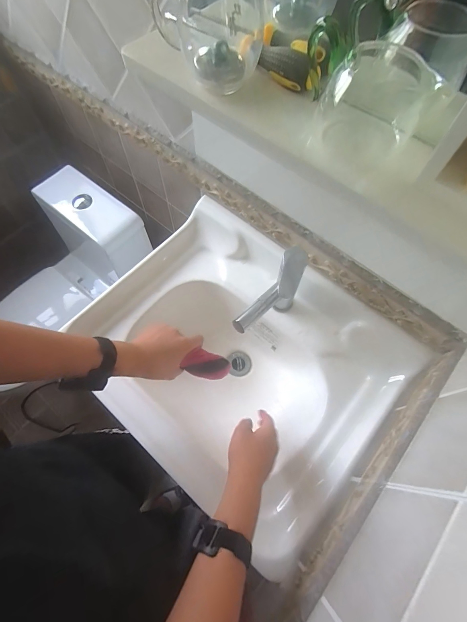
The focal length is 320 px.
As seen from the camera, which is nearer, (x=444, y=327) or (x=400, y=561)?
(x=400, y=561)

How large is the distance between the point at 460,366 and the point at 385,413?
16.3cm

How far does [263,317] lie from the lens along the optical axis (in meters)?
0.71

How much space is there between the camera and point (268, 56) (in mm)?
362

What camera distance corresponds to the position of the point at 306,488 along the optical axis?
55.6cm

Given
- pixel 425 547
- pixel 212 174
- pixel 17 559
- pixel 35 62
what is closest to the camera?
pixel 425 547

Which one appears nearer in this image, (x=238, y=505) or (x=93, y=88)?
(x=238, y=505)

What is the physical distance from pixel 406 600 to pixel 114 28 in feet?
3.06

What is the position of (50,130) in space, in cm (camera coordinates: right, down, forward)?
(-75.1, -74.0, 128.4)

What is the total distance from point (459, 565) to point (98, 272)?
1236 millimetres

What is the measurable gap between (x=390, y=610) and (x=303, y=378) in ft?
1.41

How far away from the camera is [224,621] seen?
0.30 m

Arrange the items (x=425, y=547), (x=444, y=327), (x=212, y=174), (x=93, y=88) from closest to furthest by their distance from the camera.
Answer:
(x=425, y=547), (x=444, y=327), (x=212, y=174), (x=93, y=88)

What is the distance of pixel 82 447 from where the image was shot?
0.57 metres

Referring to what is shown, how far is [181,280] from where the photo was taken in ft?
2.47

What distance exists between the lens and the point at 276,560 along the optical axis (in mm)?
486

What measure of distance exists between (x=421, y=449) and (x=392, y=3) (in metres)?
0.47

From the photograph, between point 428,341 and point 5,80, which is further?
point 5,80

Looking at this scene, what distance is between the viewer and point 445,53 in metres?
0.32

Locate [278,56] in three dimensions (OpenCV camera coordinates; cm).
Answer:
(5.2, -29.1, 36.0)

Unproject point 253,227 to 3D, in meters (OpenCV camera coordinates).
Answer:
(0.045, -0.187, 0.705)

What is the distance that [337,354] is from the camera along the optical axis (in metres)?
0.66

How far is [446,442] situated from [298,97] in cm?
43.3
